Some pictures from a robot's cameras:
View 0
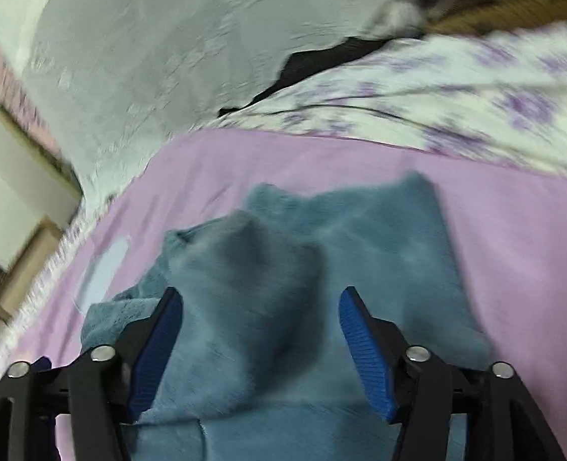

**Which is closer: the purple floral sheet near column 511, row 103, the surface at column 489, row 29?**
the purple floral sheet near column 511, row 103

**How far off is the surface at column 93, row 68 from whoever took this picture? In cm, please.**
about 60.1 cm

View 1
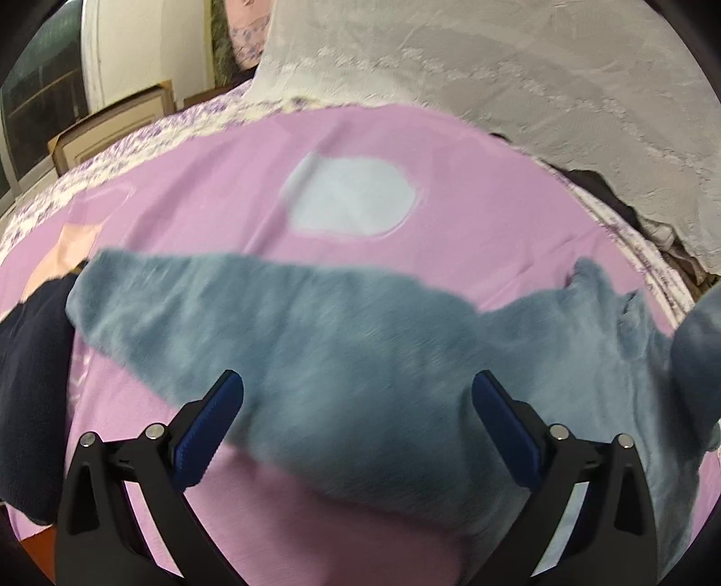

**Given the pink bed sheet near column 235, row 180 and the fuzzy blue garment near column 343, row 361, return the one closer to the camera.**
the fuzzy blue garment

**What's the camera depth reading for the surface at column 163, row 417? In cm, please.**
about 11.8 cm

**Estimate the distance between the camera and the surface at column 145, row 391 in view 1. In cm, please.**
about 12.4 cm

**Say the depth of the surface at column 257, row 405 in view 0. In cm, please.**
about 16.1 cm

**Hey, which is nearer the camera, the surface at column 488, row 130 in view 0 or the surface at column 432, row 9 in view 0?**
the surface at column 488, row 130 in view 0

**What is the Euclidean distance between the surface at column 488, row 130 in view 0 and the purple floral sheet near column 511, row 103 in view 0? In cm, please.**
about 3.6 cm

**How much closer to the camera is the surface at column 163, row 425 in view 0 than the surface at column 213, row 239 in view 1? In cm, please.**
2.8 cm

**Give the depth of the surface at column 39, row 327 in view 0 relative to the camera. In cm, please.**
about 48.6 cm

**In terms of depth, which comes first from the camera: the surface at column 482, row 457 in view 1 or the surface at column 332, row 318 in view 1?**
the surface at column 482, row 457 in view 1

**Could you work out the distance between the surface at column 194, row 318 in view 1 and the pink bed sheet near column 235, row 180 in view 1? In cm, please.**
about 18.7 cm

